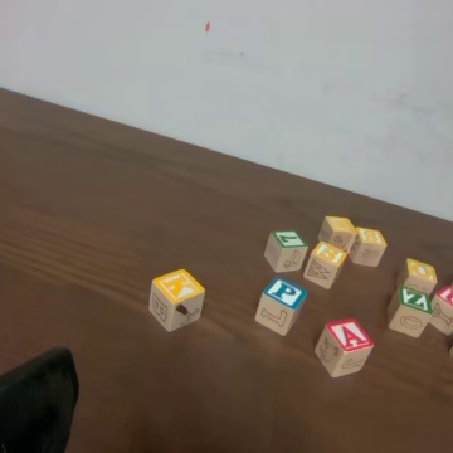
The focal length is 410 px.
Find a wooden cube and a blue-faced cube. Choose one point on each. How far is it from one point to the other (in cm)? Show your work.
Wooden cube: at (344, 347), depth: about 29.8 cm
Blue-faced cube: at (282, 296), depth: about 32.7 cm
Difference in the image plane: about 5.5 cm
Depth difference = 32.7 - 29.8 = 2.9 cm
Distance = sqrt(difference in the image plane^2 + depth difference^2) = sqrt(5.5^2 + 2.9^2) = 6.2 cm
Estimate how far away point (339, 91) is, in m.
0.549
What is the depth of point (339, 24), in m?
0.510
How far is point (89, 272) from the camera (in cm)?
34.1
